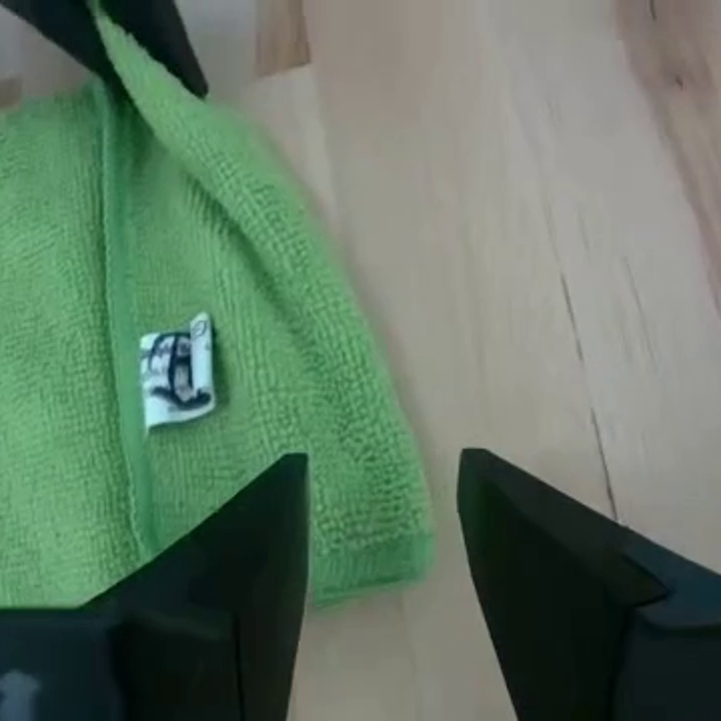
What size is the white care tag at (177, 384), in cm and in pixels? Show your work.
True span ≈ 2.1 cm
Opposite edges: (174, 331), (180, 421)
Apparent span = √((180 − 174)² + (421 − 331)²) = 90 px
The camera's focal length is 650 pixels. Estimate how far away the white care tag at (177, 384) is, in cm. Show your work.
Distance = focal length × true span / apparent span = 650 × 2.1 / 90 = 15.2 cm
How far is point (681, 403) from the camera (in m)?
0.140
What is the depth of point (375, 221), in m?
0.166
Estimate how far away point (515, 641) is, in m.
0.082
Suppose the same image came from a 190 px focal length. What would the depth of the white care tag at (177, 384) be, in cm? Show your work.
Distance = focal length × true span / apparent span = 190 × 2.1 / 90 = 4.4 cm
